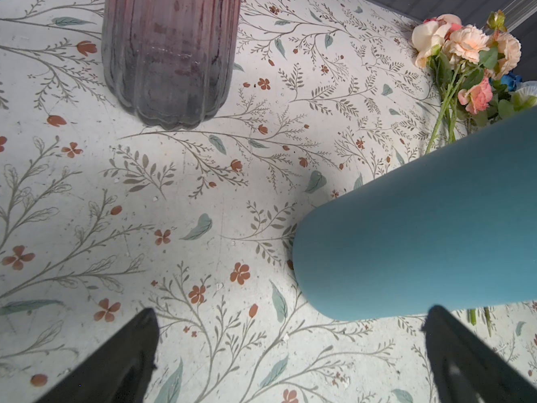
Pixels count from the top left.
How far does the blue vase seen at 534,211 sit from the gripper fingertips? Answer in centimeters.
9.7
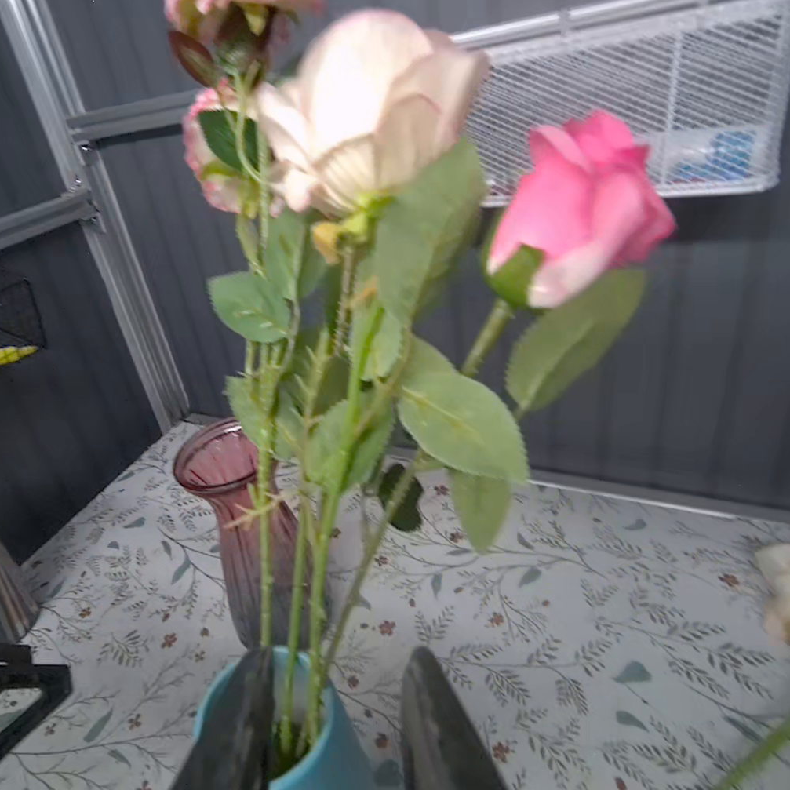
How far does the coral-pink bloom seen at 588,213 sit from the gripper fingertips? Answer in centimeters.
14.0
